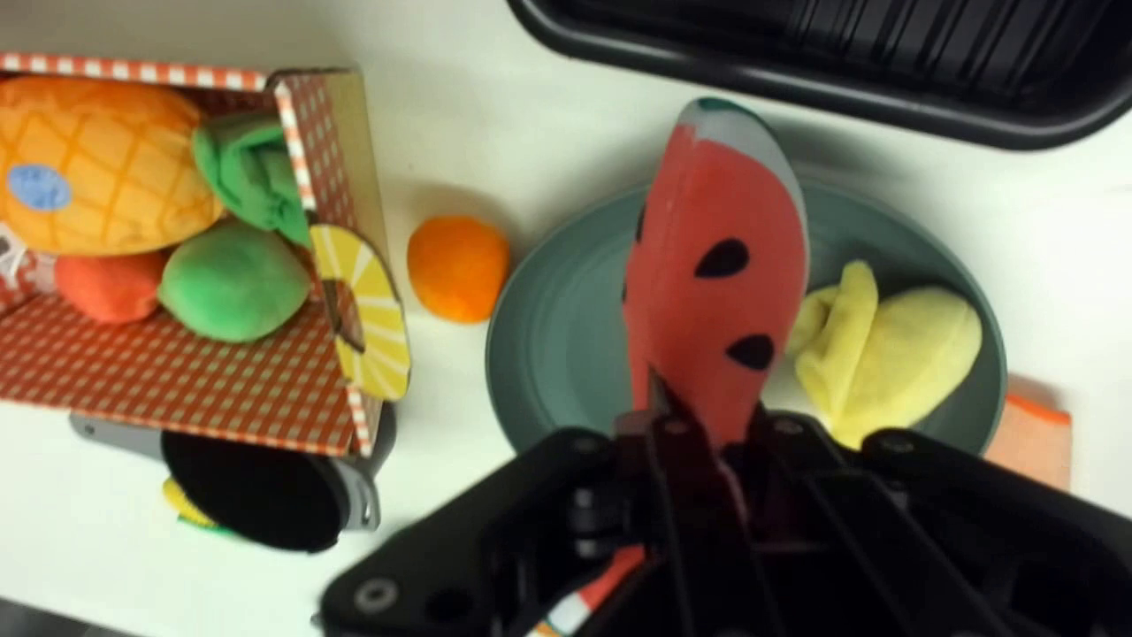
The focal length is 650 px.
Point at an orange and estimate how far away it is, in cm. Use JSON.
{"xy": [457, 249], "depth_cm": 30.8}
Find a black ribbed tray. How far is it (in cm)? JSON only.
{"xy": [988, 72], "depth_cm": 25.5}
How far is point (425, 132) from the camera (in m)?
0.317
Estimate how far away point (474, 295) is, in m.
0.313
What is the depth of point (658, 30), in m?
0.257
